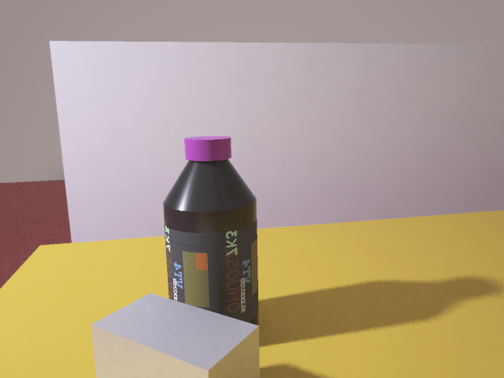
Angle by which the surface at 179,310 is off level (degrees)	0
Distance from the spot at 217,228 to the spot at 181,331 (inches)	3.0
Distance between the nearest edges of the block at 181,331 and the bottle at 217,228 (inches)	1.3
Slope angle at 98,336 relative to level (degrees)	90
